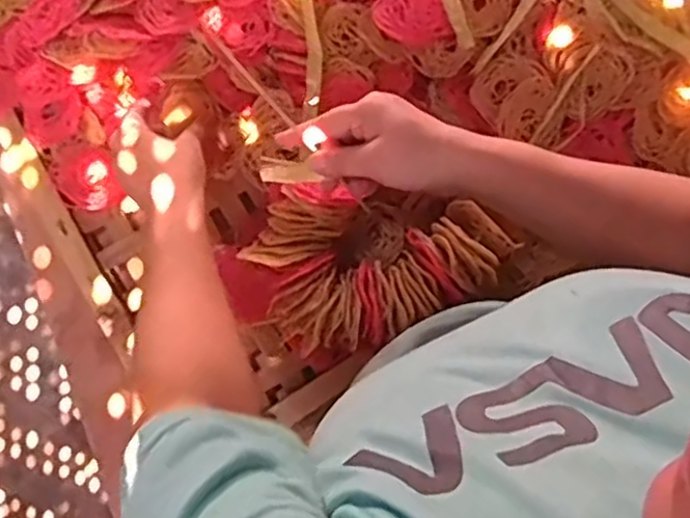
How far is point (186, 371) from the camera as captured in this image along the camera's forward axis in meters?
0.42

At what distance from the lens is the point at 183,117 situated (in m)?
0.61

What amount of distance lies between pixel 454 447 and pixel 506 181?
216 millimetres

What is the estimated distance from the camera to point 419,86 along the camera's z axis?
65.1 centimetres

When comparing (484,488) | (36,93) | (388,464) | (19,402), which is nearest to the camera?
(484,488)

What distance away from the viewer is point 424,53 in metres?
0.62

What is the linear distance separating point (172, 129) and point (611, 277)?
1.253 ft

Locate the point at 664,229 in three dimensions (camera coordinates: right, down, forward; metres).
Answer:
(0.200, -0.018, 0.436)

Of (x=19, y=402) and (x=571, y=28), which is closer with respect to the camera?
(x=571, y=28)

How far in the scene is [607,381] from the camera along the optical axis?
1.028 feet

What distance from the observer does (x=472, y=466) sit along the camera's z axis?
0.28 metres

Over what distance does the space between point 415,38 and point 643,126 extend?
0.23 metres

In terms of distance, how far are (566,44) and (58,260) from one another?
499 mm

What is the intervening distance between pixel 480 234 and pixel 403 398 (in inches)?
10.24

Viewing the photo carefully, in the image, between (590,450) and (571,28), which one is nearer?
(590,450)

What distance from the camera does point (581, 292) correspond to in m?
0.38

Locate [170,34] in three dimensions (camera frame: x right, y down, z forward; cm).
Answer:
(-15.9, -20.5, 65.2)

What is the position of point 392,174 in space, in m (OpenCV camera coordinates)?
(0.033, -0.058, 0.484)

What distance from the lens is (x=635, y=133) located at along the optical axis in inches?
25.07

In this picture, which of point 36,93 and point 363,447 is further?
point 36,93

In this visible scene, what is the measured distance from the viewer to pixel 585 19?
0.60 meters

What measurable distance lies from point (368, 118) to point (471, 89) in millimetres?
190

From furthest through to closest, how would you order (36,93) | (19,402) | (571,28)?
(19,402) > (36,93) > (571,28)
